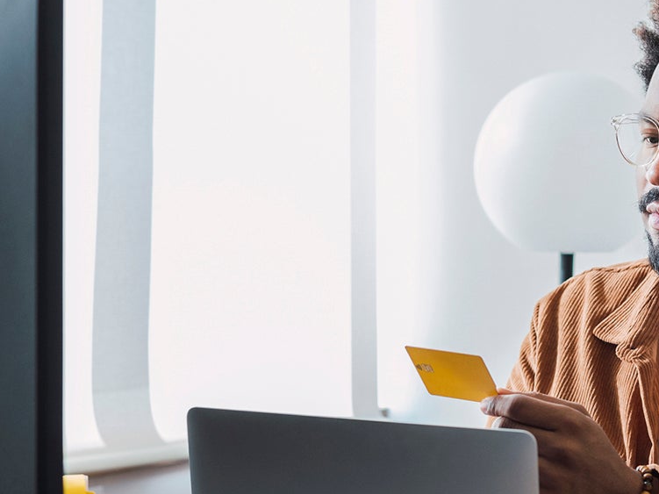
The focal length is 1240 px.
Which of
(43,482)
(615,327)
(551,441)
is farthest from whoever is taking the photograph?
(615,327)

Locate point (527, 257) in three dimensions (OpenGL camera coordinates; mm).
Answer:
(596, -31, -3703)

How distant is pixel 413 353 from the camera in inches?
41.8

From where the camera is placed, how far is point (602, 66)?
3.56 metres

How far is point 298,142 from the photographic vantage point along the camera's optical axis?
3.58m

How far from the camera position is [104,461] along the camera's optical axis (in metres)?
2.91

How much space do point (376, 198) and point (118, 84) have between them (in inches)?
46.7

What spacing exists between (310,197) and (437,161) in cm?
52

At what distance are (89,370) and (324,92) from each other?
3.95 feet

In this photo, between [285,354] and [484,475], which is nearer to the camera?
[484,475]

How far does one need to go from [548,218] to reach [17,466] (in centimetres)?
235

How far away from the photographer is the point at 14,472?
652 mm

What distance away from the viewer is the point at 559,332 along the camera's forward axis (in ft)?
5.86

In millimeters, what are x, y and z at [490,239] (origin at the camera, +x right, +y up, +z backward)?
(496, 25, -3796)

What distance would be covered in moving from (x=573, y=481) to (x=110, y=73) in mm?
2091

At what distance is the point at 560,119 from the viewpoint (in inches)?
112

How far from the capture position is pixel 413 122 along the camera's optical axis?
3.97 m

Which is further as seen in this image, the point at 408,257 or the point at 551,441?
the point at 408,257

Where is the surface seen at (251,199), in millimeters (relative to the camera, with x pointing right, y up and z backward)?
(-206, 126, -3368)

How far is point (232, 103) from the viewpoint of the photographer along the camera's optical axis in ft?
10.9

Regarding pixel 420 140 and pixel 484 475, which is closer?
pixel 484 475

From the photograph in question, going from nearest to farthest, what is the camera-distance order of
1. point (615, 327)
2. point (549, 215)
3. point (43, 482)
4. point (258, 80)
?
1. point (43, 482)
2. point (615, 327)
3. point (549, 215)
4. point (258, 80)

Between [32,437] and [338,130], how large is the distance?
3164mm
